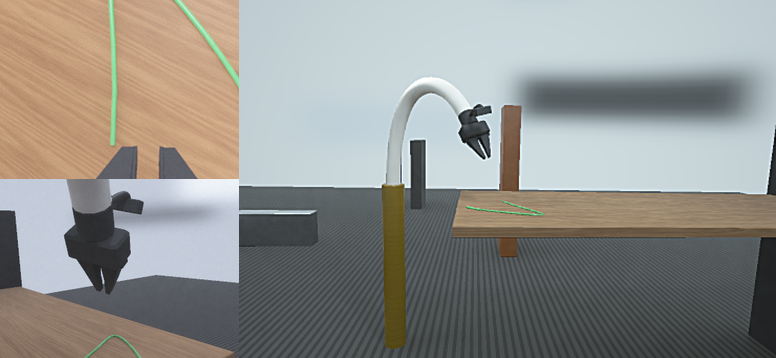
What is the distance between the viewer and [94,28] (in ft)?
1.080

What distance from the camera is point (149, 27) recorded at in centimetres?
30.5

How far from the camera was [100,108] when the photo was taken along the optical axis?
0.323m

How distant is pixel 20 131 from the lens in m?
0.361

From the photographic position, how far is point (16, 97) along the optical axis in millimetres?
365

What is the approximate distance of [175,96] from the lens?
0.292 meters

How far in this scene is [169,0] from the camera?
29.8 cm

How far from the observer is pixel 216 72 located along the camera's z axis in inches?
10.90

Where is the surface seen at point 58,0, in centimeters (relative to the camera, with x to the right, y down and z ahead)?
(-7.3, -10.8, 34.8)

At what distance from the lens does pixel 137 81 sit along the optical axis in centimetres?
30.8

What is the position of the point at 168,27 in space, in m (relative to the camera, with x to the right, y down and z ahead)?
(0.054, -0.067, 0.297)
